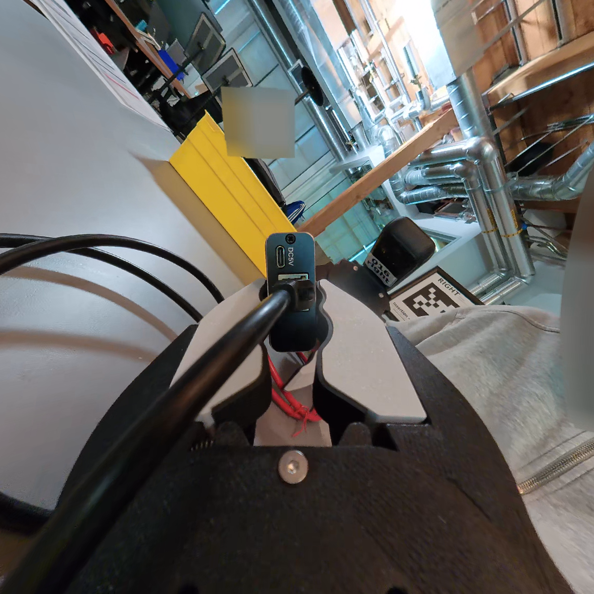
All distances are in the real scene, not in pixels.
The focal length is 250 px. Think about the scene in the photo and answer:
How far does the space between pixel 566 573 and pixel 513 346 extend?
0.217 m

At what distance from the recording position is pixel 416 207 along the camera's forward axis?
4411mm

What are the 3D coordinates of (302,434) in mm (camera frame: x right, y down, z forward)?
(5, 128, 232)

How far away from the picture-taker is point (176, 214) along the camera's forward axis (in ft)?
1.006

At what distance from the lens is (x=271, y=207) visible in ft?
1.439

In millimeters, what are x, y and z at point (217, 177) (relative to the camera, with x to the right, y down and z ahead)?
(-135, -205, 427)

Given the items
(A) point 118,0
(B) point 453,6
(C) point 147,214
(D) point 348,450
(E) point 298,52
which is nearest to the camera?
(D) point 348,450

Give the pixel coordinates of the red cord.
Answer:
[289, 402]

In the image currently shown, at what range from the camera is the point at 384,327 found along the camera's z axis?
0.301 feet

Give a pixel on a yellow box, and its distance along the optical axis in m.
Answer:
(231,192), 0.434 m

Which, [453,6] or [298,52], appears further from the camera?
[298,52]

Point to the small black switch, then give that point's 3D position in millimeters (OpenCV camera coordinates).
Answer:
(292, 334), at (-2, 17, 111)

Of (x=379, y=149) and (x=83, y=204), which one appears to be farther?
(x=379, y=149)

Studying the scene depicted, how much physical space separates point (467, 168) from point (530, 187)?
54.5cm

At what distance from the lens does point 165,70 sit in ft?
8.603

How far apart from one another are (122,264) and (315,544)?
16.3 cm

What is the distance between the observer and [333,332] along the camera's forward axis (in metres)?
0.089

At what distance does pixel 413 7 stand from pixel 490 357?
3.004 metres

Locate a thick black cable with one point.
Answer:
(225, 350)

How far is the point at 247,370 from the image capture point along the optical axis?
0.075 meters

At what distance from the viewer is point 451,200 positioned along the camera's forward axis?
12.425 ft
